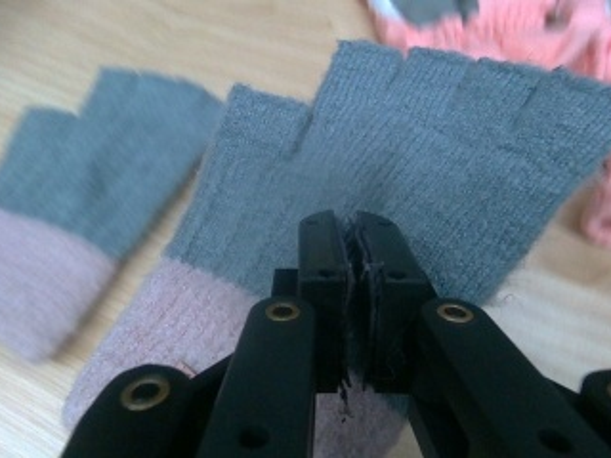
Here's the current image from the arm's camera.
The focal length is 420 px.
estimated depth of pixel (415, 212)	0.104 meters
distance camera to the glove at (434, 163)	0.106 meters
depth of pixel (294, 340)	0.064 meters
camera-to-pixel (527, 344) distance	0.176 meters
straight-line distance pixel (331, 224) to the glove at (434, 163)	0.034 meters
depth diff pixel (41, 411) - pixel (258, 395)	0.115 meters
